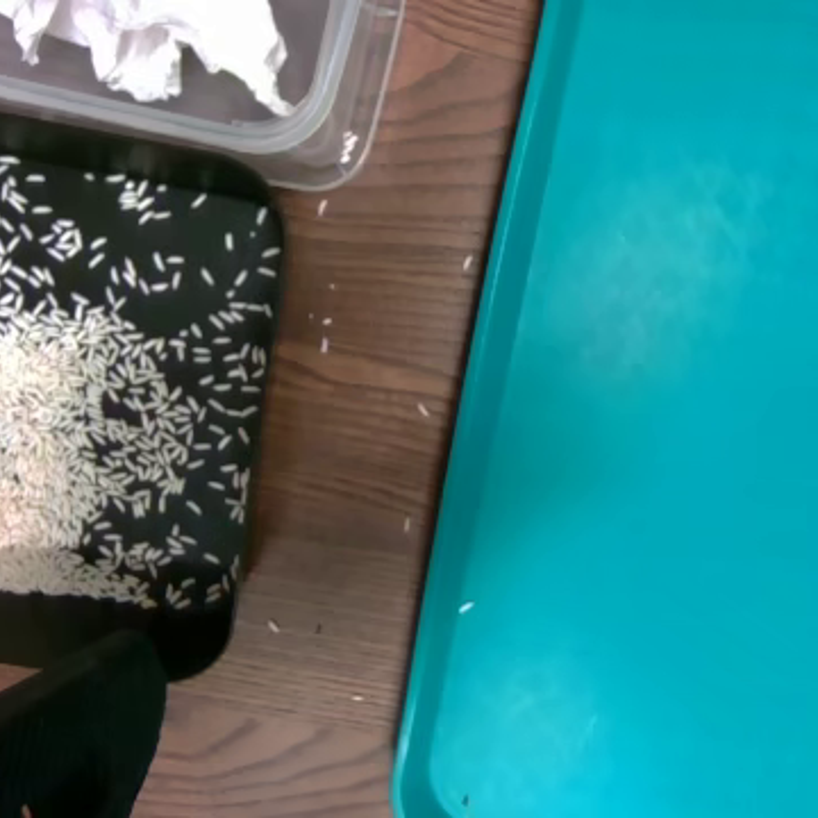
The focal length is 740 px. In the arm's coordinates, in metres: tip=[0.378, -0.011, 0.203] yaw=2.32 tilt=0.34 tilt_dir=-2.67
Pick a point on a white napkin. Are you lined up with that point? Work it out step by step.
White napkin: pixel (119, 35)
Spot straight below the gripper: (466, 432)
Offset right in the image: about -0.115 m
Offset up in the image: about 0.137 m
Image right, in the arm's axes = (cos(yaw), sin(yaw)) = (cos(2.32), sin(2.32)) = (-0.681, 0.732)
Image up, in the arm's axes = (-sin(yaw), cos(yaw)) = (-0.732, -0.681)
Move = offset right * image right + offset up * image up = -0.115 * (-0.681, 0.732) + 0.137 * (-0.732, -0.681) = (-0.022, -0.177) m
Goal = tip + move = (0.378, -0.011) + (-0.022, -0.177) = (0.356, -0.188) m
Distance to move = sqrt((-0.022)^2 + (-0.177)^2) = 0.178 m
Lined up (within 0.02 m)? 0.178 >= 0.02, so no
